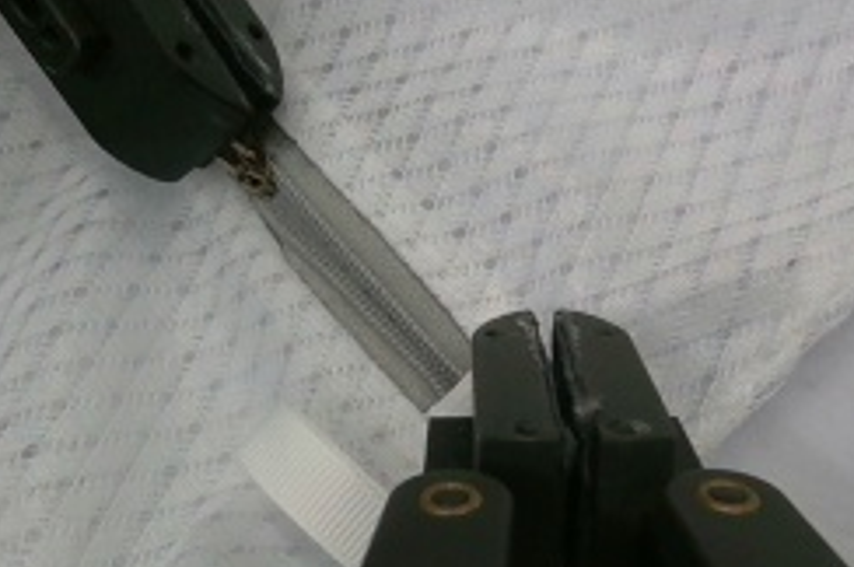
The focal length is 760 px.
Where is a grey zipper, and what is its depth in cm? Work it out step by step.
Location: (355, 271)
Endpoints: (316, 291), (379, 235)
Size in pixels = √((379 - 316)² + (291 - 235)²) = 84 px
Real size ≈ 1.4 cm
Distance = focal length · real size / size in pixels = 760 · 1.4 / 84 = 12.7 cm
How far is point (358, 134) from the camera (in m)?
0.141
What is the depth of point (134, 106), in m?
0.117
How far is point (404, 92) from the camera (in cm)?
14.2
